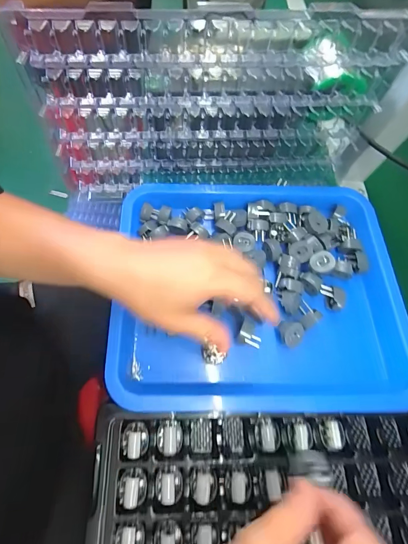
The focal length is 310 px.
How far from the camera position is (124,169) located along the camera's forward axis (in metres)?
0.375

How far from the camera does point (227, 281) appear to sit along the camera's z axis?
0.261 meters

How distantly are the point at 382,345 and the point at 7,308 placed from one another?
438mm

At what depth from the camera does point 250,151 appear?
14.82 inches

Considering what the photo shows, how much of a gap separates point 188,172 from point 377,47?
0.239 meters

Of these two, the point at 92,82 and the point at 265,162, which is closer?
the point at 92,82

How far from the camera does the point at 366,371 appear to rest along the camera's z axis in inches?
14.61

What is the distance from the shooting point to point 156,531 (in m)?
0.314

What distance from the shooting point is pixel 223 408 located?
329mm

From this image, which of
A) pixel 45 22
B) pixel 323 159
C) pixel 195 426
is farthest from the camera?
pixel 323 159

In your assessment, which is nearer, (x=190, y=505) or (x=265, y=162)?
(x=190, y=505)

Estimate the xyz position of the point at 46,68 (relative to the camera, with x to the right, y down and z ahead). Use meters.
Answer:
(-0.152, -0.197, 0.258)

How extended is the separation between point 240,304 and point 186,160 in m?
0.191

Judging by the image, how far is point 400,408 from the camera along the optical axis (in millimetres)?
346

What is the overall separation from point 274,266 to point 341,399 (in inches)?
6.03

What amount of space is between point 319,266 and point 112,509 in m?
0.313

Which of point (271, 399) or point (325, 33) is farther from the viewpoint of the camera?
point (271, 399)

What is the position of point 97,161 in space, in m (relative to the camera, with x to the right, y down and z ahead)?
(-0.133, -0.140, 0.357)

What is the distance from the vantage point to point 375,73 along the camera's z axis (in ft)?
0.965

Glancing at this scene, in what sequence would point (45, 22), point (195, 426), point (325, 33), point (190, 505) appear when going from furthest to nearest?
1. point (195, 426)
2. point (190, 505)
3. point (325, 33)
4. point (45, 22)

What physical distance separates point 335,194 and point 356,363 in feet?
0.679

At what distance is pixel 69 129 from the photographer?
1.051 ft

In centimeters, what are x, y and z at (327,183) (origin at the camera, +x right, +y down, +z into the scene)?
(17.3, -13.0, 42.9)
